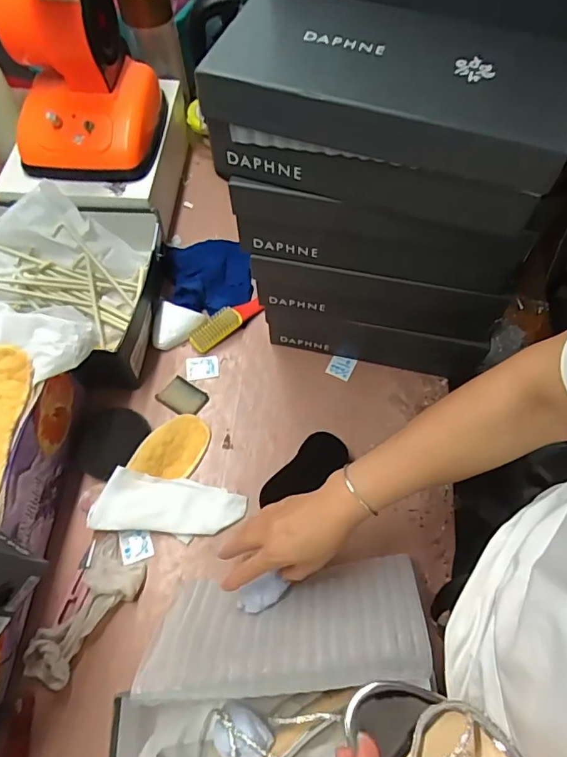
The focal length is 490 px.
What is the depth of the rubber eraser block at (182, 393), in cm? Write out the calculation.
Edges: (164, 387), (200, 411)
Actual size ≈ 5.9 cm
Size in the image = sqrt((200 - 164)^2 + (411 - 387)^2) = 43 px
Depth = focal length * actual size / size in the image = 490 * 5.9 / 43 = 67.2 cm
